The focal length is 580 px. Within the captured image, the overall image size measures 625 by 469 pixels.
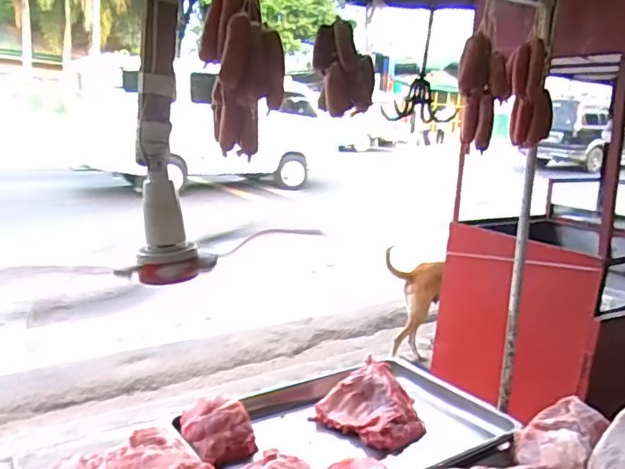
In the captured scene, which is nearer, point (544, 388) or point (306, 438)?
point (306, 438)

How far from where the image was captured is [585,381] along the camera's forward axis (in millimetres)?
1723

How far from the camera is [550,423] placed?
3.274 feet

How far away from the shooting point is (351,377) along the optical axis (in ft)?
4.083

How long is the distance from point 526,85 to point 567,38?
0.889m

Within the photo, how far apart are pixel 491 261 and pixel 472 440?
3.170ft

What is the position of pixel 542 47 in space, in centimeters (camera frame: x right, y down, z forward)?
(42.8, -34.7, 108.1)

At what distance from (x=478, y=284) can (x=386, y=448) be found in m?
1.089

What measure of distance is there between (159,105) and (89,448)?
1985 millimetres

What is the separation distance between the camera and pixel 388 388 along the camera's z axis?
1208 mm

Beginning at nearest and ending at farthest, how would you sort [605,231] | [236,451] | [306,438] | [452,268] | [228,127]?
[228,127] → [236,451] → [306,438] → [605,231] → [452,268]

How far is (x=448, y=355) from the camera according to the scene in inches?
85.51

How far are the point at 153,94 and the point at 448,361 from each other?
68.48 inches

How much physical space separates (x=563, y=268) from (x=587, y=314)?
5.90 inches

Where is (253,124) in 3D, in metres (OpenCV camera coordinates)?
(-0.079, -0.147, 0.780)

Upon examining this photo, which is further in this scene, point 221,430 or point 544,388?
point 544,388

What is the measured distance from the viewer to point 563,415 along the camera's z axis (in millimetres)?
999

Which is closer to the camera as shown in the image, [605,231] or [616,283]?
[605,231]

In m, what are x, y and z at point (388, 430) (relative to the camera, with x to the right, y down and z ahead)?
(0.142, 0.367, 1.088)

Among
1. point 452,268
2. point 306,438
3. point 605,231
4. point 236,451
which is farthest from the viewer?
point 452,268

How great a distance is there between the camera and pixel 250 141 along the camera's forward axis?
792 millimetres

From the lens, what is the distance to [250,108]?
0.765 meters

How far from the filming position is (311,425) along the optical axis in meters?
1.170
